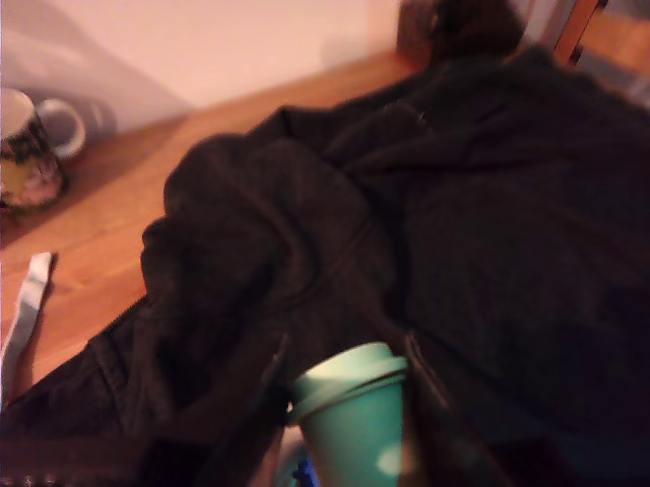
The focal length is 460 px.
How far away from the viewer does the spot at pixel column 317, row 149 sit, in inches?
About 15.1 in from the camera.
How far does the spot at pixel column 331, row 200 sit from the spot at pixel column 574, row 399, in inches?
Roughly 8.0 in.
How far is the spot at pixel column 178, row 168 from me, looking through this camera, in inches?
Approximately 14.9 in.
